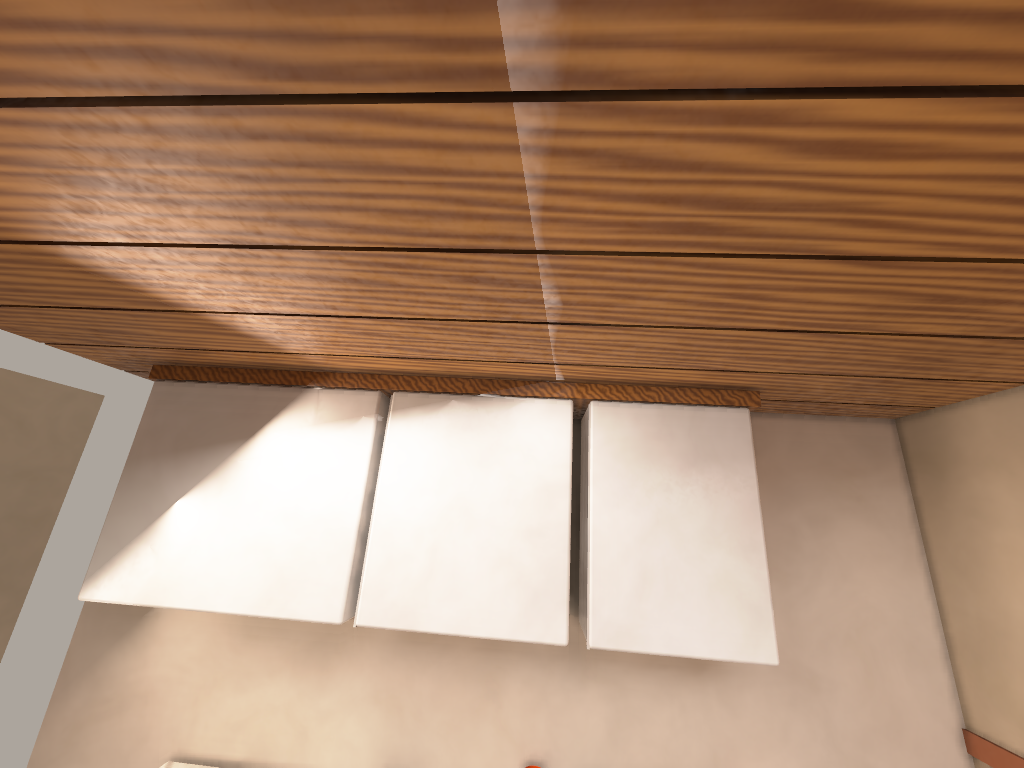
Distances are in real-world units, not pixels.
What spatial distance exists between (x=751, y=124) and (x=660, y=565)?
1413 millimetres

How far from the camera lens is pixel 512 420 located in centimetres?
169.3

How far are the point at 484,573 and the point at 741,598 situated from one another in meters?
0.942

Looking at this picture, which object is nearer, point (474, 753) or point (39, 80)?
point (39, 80)

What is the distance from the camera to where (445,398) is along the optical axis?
1.742 meters

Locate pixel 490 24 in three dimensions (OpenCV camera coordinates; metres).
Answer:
(-0.026, -0.431, 0.476)

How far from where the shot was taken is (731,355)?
1.358 metres

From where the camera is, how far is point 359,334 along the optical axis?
1397 millimetres

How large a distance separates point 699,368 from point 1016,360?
916mm

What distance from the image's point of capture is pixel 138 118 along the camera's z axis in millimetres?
630

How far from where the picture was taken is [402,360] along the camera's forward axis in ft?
5.325

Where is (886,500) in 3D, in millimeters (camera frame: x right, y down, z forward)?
(1743, 542, 1848)

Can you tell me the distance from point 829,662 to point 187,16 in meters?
2.655

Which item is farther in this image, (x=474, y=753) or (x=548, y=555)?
(x=474, y=753)

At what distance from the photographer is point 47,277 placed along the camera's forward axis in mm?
1150

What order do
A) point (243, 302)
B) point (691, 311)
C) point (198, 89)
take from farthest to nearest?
point (243, 302) → point (691, 311) → point (198, 89)

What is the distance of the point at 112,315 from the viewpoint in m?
1.381

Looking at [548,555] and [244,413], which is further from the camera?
[244,413]

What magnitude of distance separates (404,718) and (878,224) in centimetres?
228.6

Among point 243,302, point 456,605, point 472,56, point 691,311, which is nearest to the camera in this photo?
point 472,56

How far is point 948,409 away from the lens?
1.700 metres

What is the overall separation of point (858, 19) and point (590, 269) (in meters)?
0.549

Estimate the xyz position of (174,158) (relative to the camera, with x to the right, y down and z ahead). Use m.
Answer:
(-0.597, -0.399, 0.702)
